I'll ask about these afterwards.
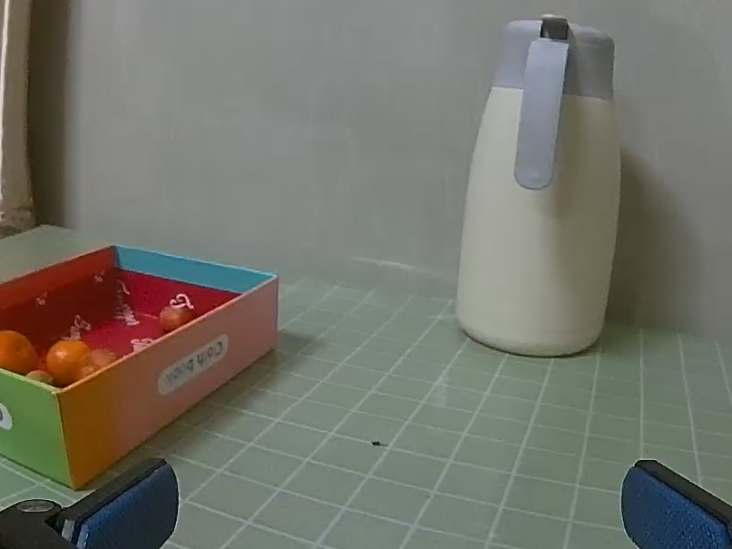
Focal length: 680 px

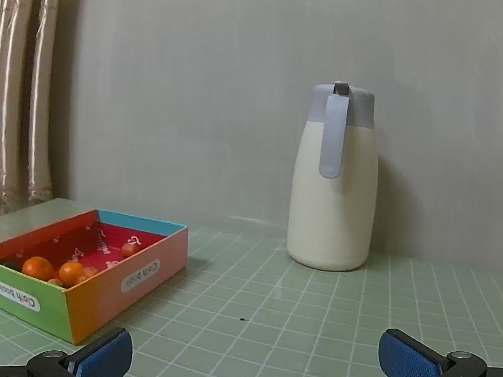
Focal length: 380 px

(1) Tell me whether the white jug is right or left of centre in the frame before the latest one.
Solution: Right.
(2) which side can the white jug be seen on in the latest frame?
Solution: Right.
